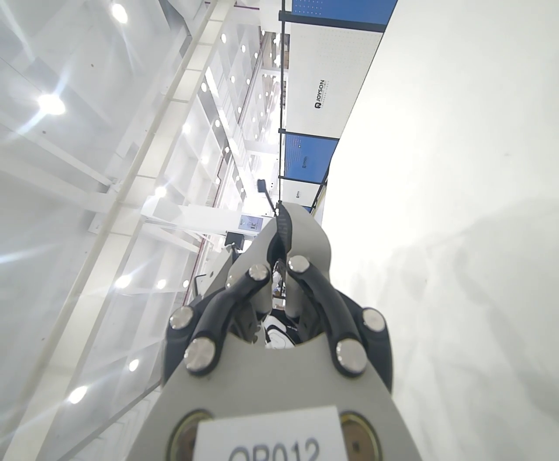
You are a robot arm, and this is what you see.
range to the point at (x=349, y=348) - 6cm
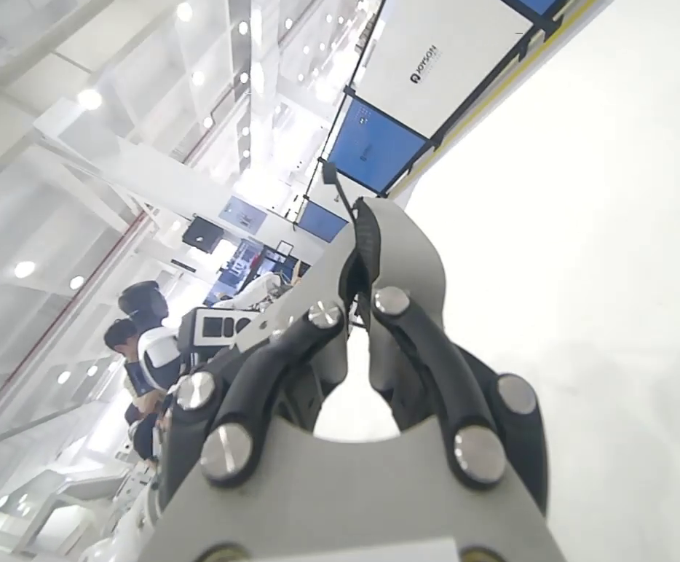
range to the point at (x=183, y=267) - 485cm
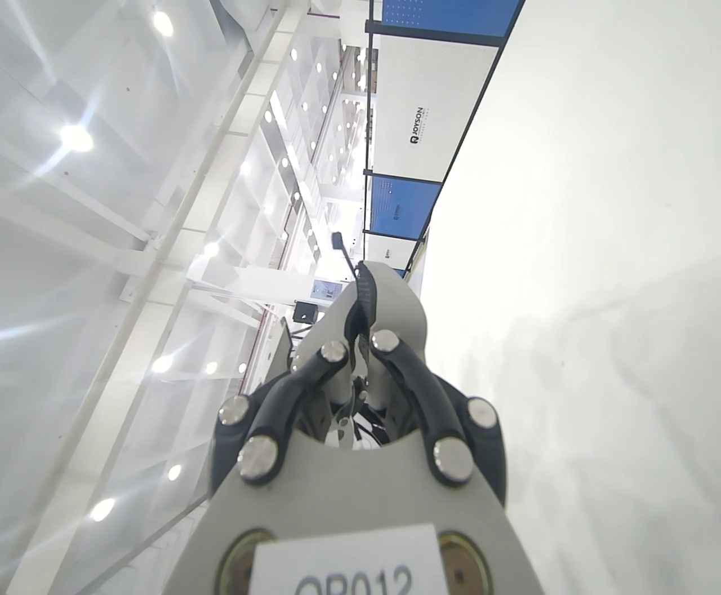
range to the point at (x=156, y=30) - 289cm
